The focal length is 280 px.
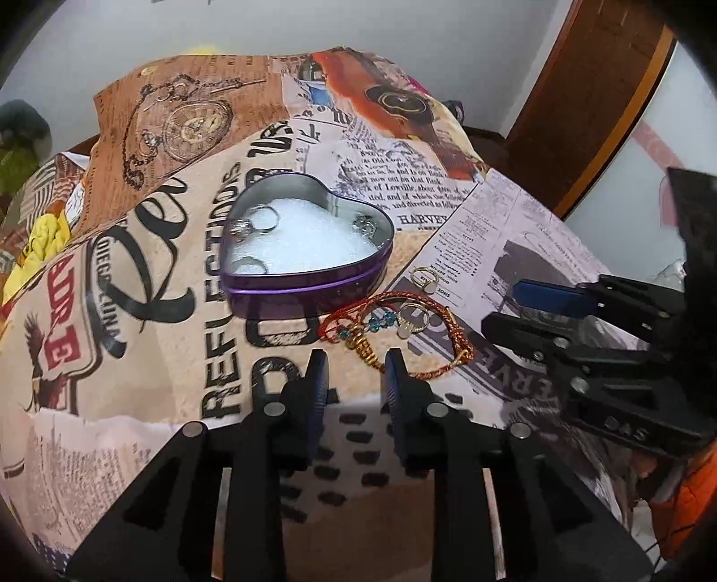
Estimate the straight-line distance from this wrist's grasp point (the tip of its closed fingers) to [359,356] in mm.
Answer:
8

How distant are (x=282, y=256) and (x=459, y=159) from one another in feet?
0.819

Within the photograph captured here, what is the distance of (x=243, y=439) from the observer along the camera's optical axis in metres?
0.062

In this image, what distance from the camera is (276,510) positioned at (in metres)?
0.046

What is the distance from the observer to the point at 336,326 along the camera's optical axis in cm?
14.6

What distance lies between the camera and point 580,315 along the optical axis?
128 millimetres

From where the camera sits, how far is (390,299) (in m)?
0.166

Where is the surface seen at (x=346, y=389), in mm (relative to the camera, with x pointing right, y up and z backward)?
(-6, -48, -125)

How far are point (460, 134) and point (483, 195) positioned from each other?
386mm

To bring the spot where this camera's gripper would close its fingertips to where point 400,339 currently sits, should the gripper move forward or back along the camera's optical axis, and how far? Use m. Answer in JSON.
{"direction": "forward", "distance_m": 0.021}

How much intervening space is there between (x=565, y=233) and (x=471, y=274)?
167 mm

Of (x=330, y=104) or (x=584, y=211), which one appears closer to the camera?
(x=330, y=104)

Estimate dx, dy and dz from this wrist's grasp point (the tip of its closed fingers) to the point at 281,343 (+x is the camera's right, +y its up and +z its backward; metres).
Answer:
(-0.039, 0.007, -0.002)

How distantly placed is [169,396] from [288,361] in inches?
2.82

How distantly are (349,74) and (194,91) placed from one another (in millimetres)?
356

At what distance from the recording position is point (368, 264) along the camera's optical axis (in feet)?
0.457

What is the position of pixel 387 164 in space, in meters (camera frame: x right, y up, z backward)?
(0.027, 0.117, -0.242)

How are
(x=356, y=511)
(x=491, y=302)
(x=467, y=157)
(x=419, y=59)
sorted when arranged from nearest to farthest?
(x=356, y=511), (x=491, y=302), (x=467, y=157), (x=419, y=59)

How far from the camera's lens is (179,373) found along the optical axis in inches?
4.82

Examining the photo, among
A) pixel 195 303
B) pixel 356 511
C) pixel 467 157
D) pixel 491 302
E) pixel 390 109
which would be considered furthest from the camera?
pixel 390 109

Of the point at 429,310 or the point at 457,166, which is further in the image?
the point at 457,166

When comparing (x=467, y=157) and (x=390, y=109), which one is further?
(x=390, y=109)

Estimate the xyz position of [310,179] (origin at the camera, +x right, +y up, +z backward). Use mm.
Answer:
(-33, 75, -177)

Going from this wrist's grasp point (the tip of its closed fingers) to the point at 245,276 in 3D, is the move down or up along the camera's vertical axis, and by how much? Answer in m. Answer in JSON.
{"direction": "up", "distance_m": 0.040}

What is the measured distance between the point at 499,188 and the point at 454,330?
0.681 ft

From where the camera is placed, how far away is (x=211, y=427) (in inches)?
3.94

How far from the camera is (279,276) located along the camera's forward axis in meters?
0.122
